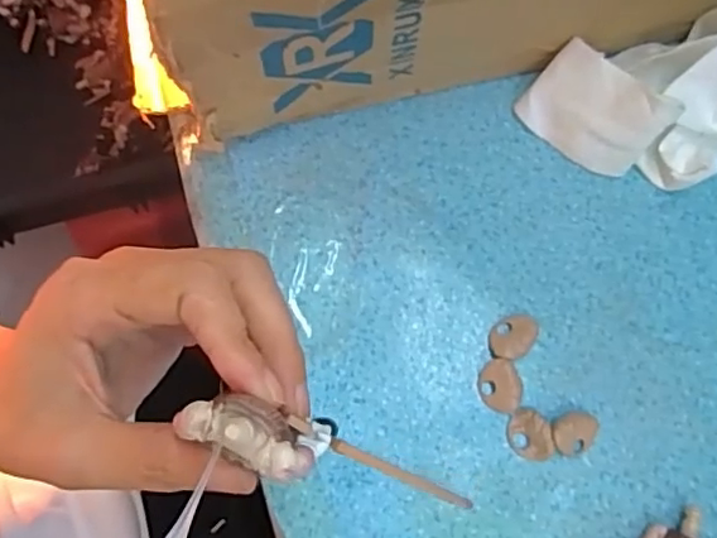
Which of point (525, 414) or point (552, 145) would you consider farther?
point (552, 145)

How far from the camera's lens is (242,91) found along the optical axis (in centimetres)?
31.6

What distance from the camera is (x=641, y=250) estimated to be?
14.06 inches

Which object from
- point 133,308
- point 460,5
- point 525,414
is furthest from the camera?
point 525,414

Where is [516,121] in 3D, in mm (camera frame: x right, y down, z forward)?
(84, -78, 374)

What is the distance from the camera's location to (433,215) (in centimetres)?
35.7

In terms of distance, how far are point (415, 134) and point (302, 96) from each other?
6.8 cm

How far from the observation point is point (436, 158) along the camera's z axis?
0.37m

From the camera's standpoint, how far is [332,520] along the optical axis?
32.4cm

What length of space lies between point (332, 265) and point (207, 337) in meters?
0.17

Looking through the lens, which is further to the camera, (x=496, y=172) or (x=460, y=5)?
(x=496, y=172)

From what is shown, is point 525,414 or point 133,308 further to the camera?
point 525,414

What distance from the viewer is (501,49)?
348 millimetres

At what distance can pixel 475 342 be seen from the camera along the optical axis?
0.34 m

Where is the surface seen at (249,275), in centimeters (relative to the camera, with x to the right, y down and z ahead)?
(-3.1, 0.2, 20.2)

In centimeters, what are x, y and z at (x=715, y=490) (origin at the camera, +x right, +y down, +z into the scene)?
(16.4, 10.2, 32.5)

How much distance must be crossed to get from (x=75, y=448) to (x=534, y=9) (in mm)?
258

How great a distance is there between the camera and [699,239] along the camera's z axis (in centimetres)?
35.8

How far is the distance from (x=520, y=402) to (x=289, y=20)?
19.7cm

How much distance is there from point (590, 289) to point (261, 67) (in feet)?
0.62

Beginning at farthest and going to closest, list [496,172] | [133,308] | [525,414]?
1. [496,172]
2. [525,414]
3. [133,308]

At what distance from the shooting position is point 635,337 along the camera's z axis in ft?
1.12

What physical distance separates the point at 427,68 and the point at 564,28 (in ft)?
0.22
